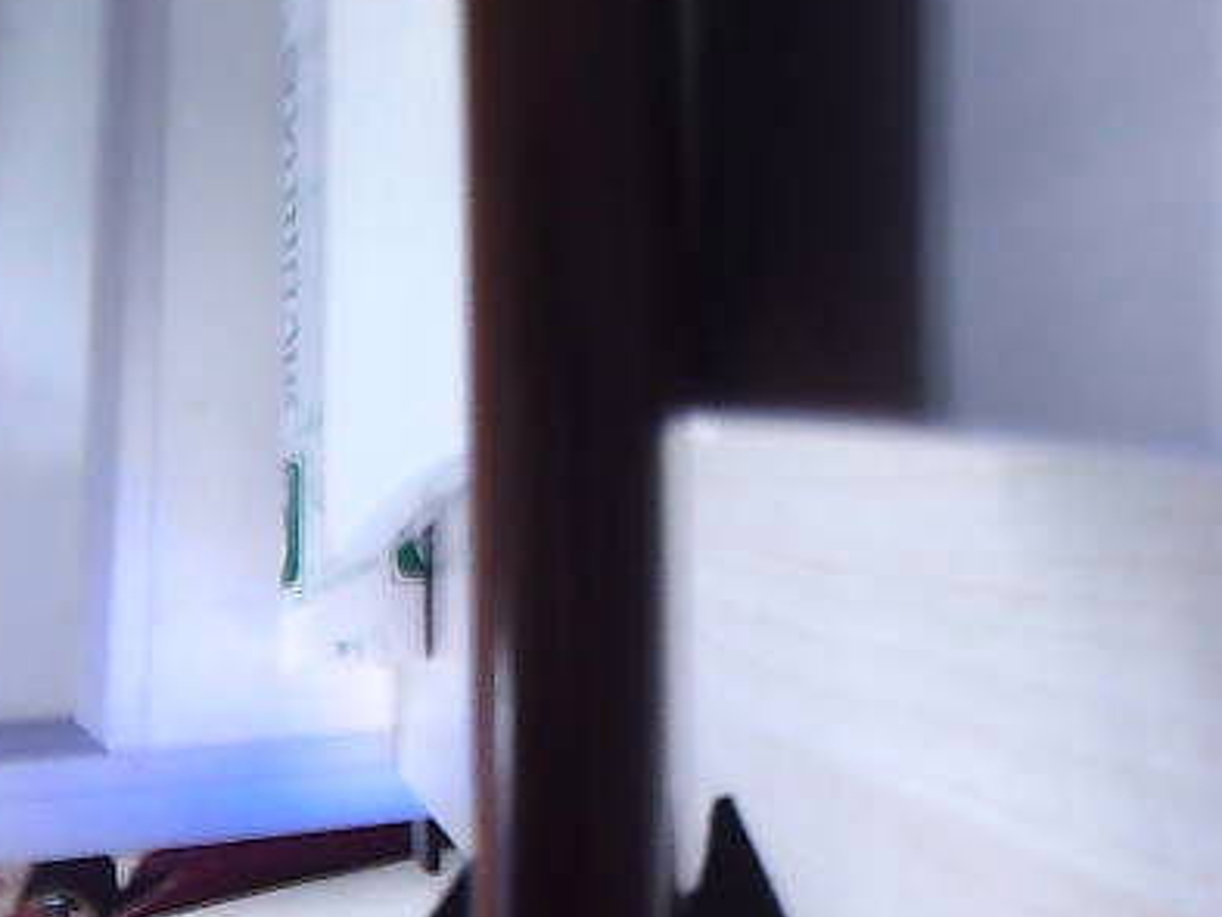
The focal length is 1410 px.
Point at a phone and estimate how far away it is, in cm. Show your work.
Location: (567, 312)
Opposite edges: (471, 276), (673, 276)
Size in the image = 673 − 471 = 202 px
True size ≈ 1.0 cm
Distance from the camera = focal length × true size ÷ size in the image = 1410 × 1.0 ÷ 202 = 7.0 cm
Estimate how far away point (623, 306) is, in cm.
7.2
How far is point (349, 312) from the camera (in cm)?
49.5
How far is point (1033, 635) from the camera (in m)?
0.176
